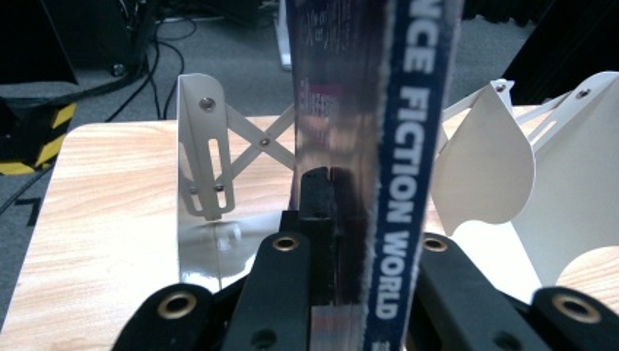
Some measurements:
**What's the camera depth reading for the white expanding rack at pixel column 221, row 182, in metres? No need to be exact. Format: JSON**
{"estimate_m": 0.27}

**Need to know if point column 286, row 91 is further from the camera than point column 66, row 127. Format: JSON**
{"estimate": true}

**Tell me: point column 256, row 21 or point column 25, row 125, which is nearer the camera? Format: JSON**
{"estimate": "point column 25, row 125"}

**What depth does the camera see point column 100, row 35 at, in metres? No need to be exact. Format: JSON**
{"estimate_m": 1.19}

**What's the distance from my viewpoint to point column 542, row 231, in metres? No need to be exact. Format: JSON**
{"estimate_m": 0.32}

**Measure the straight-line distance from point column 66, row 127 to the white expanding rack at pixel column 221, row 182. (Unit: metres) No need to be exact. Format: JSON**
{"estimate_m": 1.16}

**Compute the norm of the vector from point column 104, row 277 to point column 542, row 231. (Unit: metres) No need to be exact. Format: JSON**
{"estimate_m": 0.42}

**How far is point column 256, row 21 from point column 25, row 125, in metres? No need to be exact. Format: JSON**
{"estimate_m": 1.08}

